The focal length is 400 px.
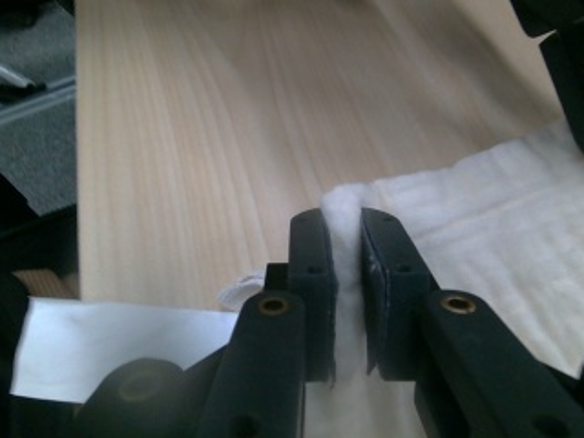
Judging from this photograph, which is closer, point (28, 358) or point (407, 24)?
point (28, 358)

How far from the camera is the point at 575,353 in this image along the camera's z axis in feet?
0.33

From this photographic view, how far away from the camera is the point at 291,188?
13.7 cm

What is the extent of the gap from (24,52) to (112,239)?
1529mm

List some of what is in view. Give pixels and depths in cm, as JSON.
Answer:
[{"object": "cloth", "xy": [542, 247], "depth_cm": 11.4}]

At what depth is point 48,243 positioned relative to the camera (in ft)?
1.08

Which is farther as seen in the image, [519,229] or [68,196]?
[68,196]

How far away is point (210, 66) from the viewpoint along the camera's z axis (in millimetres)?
171

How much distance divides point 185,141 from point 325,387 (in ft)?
0.35

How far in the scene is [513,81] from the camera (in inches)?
5.61

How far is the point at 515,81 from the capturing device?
14.2 cm

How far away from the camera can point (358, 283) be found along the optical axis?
0.09m

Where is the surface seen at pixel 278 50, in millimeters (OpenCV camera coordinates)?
(-6, -72, 169)

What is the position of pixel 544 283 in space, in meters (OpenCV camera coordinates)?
(0.071, 0.018, 0.109)

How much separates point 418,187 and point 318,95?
56 millimetres

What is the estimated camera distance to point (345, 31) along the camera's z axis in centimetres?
16.8
